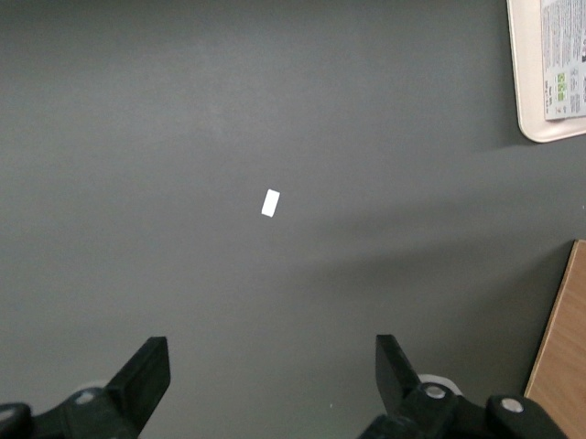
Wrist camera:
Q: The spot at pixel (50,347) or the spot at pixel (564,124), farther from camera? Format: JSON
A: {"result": "spot at pixel (50,347)"}
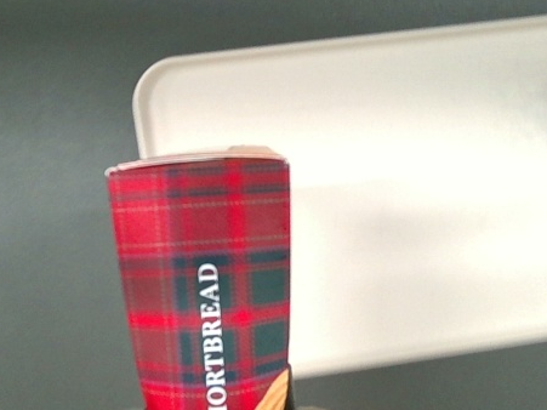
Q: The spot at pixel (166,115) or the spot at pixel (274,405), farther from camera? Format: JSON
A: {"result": "spot at pixel (166,115)"}
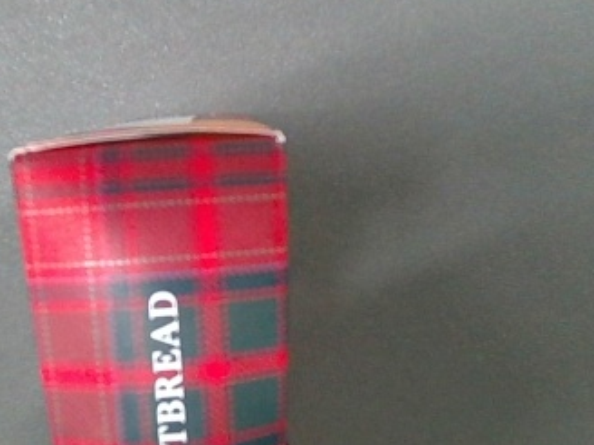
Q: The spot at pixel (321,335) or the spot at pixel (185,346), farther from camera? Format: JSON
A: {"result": "spot at pixel (321,335)"}
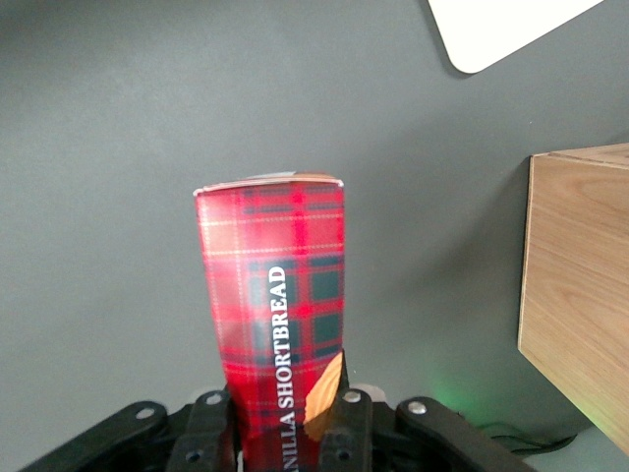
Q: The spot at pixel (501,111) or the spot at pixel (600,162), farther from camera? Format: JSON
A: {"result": "spot at pixel (501,111)"}
